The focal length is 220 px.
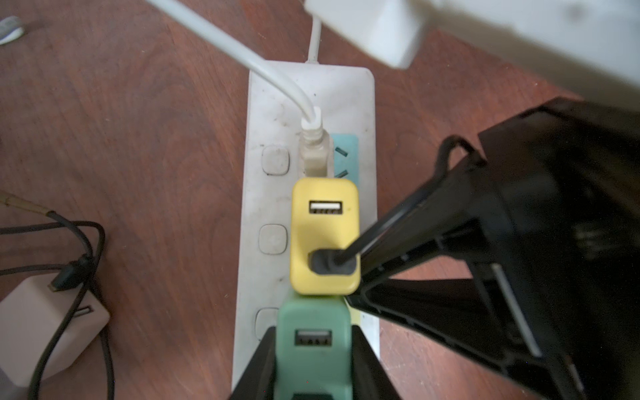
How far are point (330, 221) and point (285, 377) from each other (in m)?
0.05

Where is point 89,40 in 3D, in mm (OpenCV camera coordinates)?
(-163, -108, 160)

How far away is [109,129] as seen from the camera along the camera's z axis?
154 mm

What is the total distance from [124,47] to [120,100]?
0.125ft

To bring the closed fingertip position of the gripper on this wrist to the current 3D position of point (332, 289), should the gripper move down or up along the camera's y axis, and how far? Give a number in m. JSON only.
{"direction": "up", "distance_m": 0.021}

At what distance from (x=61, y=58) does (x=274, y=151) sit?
171 millimetres

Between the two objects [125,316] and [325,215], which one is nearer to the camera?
[325,215]

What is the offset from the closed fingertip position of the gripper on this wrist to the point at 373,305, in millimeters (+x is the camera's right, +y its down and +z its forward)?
(25, -7, 5)

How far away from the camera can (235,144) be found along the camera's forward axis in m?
0.16

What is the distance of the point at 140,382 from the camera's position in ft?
0.45

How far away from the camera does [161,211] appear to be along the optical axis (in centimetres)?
15.0

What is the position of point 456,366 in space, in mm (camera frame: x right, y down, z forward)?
(94, 105, 151)

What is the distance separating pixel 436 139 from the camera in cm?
16.9

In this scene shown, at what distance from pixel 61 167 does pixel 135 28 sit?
0.346ft

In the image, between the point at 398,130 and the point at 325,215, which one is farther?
the point at 398,130

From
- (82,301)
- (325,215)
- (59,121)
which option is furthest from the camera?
(59,121)

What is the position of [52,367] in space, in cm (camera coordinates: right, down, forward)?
(-14.3, 8.4, 12.0)

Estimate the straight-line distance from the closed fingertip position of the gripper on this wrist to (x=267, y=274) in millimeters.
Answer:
39

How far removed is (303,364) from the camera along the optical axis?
0.07 m

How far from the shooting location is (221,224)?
0.15 m

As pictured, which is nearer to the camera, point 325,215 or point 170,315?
point 325,215

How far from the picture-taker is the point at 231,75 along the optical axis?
16.4cm

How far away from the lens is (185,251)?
148mm

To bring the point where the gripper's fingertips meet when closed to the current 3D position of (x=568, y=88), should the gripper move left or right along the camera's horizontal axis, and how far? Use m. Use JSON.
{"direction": "right", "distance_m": 0.052}

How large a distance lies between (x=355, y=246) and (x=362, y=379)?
37 mm

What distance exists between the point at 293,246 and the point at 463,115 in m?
0.17

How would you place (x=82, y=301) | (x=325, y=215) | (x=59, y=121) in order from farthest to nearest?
(x=59, y=121) > (x=82, y=301) > (x=325, y=215)
